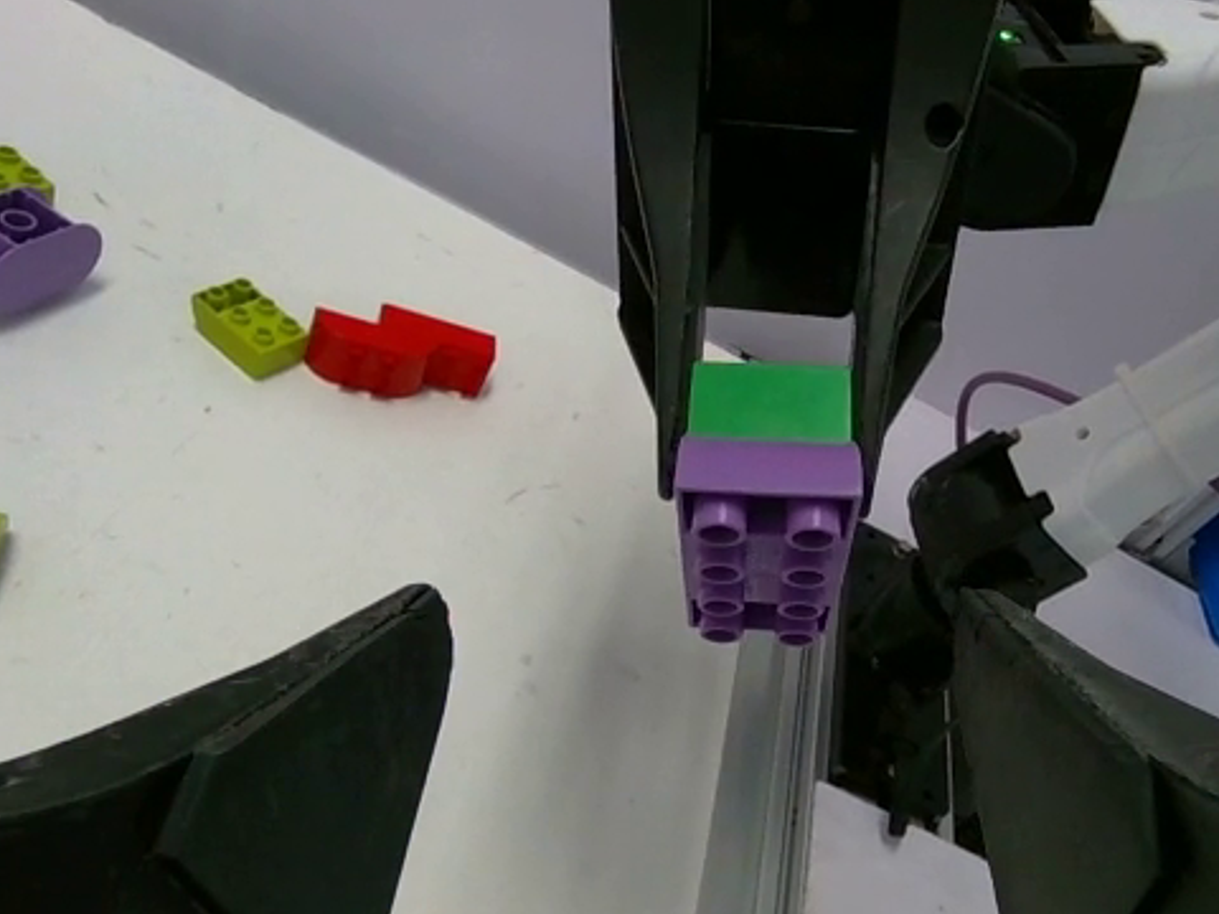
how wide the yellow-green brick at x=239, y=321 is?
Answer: 3.6 cm
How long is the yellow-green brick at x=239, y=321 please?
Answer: 5.4 cm
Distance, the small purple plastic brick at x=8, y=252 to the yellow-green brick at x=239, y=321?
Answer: 9.6 cm
